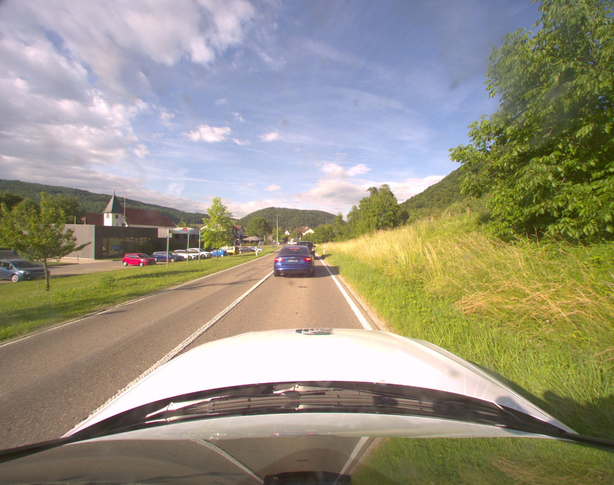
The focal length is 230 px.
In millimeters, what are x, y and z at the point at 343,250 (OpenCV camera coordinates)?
(3103, 905, 21894)

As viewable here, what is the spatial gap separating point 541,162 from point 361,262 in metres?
8.95

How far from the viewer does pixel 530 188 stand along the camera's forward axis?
5749 mm

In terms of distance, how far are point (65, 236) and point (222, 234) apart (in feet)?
61.0

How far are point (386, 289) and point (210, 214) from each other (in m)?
27.5

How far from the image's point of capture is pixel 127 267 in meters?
26.3

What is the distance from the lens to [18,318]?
18.7 ft

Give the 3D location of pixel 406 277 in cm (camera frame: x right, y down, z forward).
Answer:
(310, 117, 751)

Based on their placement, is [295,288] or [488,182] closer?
[295,288]

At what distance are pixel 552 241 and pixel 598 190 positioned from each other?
4.90ft

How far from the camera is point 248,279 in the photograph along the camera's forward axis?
9552 millimetres

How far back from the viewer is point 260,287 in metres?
7.81

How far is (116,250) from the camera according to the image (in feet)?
121

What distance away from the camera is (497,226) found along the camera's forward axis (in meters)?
6.99

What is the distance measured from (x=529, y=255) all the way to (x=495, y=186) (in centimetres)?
453

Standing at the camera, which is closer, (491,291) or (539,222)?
(491,291)

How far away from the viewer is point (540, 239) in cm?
641

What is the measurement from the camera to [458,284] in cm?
560

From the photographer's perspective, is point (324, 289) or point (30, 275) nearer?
point (324, 289)

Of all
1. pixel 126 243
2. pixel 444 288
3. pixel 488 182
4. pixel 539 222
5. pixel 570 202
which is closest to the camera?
pixel 444 288

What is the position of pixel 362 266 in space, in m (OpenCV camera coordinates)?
(2.53, 1.24, 11.32)

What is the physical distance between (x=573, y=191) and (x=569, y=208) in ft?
1.88

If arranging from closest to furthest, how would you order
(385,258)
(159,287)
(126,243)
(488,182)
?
1. (159,287)
2. (488,182)
3. (385,258)
4. (126,243)
